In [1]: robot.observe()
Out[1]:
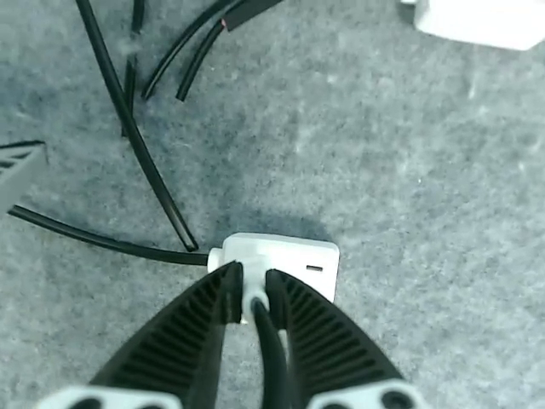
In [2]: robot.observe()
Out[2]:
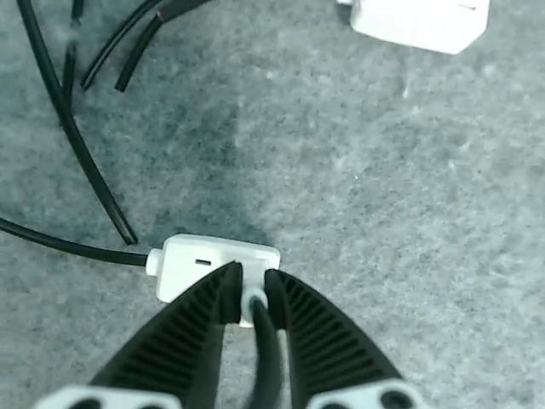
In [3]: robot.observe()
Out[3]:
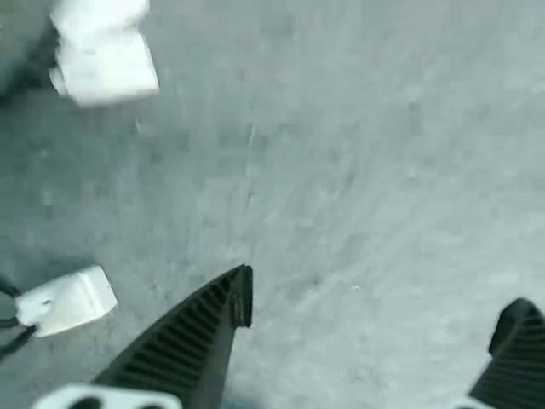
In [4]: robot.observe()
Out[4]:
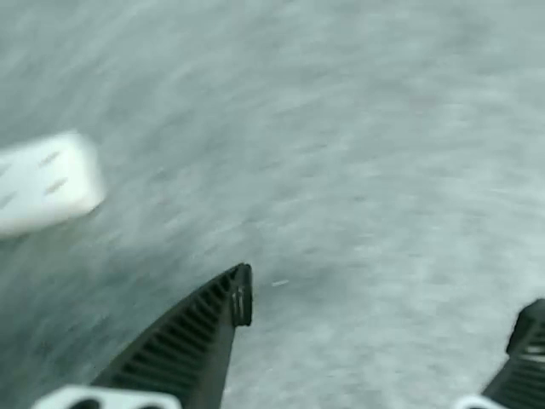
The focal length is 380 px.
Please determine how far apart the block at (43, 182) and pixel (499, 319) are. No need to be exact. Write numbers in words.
Twenty-one centimetres
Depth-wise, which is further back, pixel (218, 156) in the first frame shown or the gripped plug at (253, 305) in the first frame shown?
Pixel (218, 156) in the first frame shown
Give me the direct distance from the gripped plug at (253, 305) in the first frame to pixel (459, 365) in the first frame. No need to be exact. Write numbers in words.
Eleven centimetres
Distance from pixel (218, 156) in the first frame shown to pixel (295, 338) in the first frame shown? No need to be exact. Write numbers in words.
Ten centimetres
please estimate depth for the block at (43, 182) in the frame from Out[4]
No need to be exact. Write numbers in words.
Sixteen centimetres
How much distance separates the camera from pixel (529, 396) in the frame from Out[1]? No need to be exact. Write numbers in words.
Seventeen centimetres
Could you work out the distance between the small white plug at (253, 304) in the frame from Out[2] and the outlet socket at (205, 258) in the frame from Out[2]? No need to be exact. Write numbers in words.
Four centimetres
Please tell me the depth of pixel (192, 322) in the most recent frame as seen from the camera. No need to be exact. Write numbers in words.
Ten centimetres
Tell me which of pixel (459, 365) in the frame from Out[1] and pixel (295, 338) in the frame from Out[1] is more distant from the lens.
Pixel (459, 365) in the frame from Out[1]
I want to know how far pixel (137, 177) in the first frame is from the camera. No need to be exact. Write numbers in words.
Eighteen centimetres
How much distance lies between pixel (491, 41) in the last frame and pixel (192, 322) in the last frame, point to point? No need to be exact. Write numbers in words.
Eighteen centimetres
